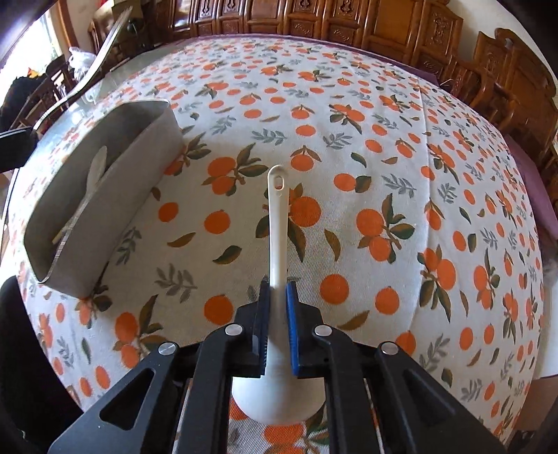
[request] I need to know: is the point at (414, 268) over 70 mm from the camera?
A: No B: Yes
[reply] B
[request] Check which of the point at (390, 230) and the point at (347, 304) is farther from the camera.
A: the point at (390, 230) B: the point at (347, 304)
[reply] A
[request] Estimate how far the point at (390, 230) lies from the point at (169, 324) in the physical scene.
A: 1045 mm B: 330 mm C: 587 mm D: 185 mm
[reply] D
